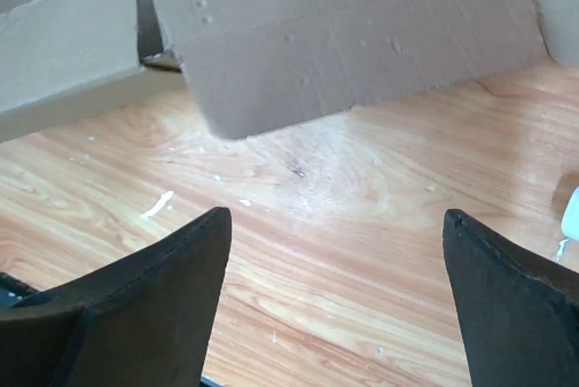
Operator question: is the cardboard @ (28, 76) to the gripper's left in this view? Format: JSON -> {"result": true}
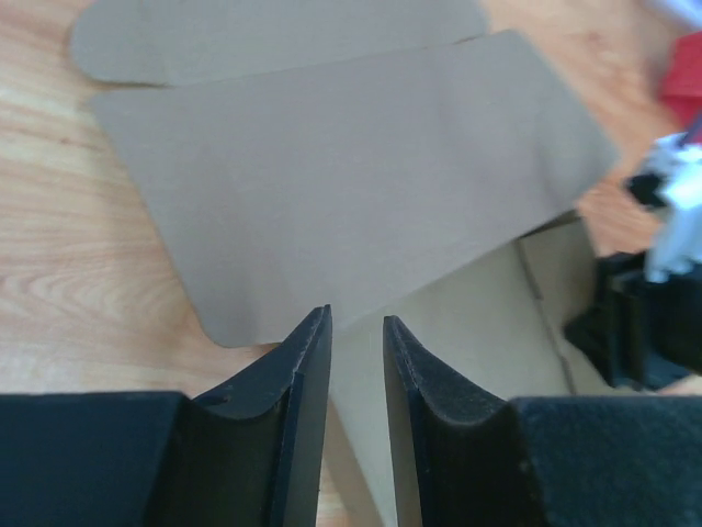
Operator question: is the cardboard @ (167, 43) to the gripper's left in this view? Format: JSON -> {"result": true}
